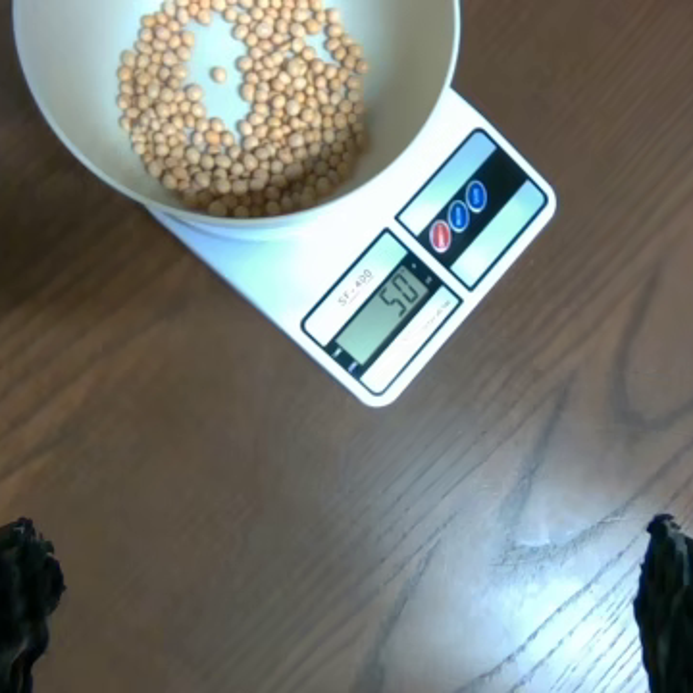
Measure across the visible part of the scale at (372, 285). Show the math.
Real size ≈ 15.0 cm
Opposite edges: (267, 315), (461, 99)
Apparent size = sqrt((461 - 267)^2 + (315 - 99)^2) = 290 px
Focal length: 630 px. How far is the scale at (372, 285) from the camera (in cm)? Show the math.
Depth = focal length * real size / apparent size = 630 * 15.0 / 290 = 32.6 cm
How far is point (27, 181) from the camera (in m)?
0.322
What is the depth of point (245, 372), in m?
0.325
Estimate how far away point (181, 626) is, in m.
0.313
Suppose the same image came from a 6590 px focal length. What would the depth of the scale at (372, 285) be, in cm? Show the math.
Depth = focal length * real size / apparent size = 6590 * 15.0 / 290 = 340.9 cm
